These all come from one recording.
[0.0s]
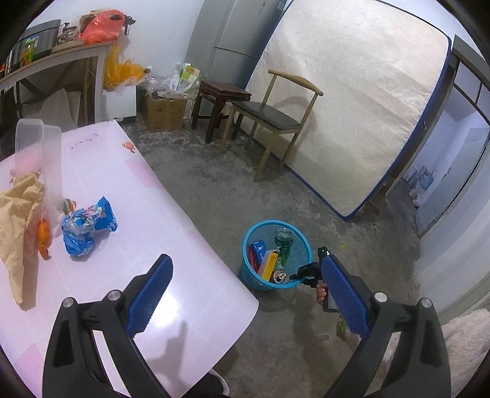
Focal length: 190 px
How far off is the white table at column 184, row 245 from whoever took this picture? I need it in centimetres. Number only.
23.7
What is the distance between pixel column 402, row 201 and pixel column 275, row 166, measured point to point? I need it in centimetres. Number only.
257.7
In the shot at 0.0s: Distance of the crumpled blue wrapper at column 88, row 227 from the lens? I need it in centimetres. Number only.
16.2
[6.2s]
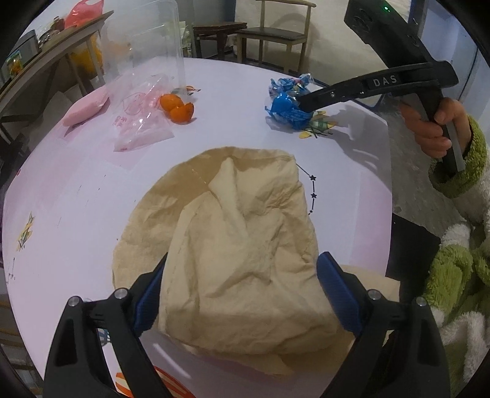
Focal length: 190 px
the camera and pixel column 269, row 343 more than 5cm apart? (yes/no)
yes
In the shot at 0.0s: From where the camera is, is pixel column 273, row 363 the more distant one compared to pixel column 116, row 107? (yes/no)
no
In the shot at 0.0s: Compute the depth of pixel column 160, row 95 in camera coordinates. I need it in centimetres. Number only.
113.0
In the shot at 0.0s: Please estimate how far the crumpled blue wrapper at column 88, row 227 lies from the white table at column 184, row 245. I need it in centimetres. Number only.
13.1
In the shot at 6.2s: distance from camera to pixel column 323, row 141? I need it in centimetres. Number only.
17.2
